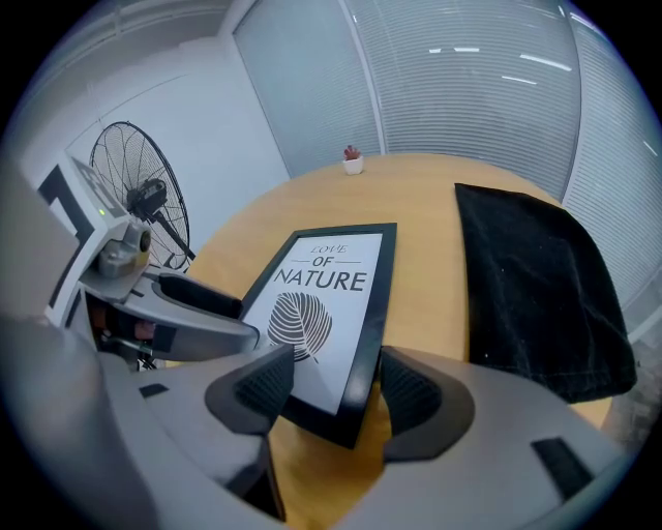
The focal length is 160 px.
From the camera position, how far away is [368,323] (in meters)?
0.114

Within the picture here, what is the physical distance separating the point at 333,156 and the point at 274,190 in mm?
797

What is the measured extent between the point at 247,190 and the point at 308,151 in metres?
0.715

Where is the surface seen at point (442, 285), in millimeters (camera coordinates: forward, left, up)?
(128, -102, -16)

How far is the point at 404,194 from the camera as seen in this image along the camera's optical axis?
274mm

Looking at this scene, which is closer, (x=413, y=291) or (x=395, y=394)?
(x=395, y=394)

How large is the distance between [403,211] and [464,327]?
0.192 m

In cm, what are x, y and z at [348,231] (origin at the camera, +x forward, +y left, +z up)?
(20.7, -2.1, 4.9)

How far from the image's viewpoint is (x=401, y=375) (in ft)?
0.242

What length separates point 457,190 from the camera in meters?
0.219

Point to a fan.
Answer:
(140, 197)

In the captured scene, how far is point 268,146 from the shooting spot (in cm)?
130.0

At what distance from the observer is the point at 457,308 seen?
0.355 ft

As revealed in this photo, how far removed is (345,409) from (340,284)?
10.1cm

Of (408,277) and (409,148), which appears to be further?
(409,148)

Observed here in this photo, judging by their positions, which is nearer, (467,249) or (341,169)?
(467,249)

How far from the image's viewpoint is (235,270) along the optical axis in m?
0.236

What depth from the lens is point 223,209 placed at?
1.272m
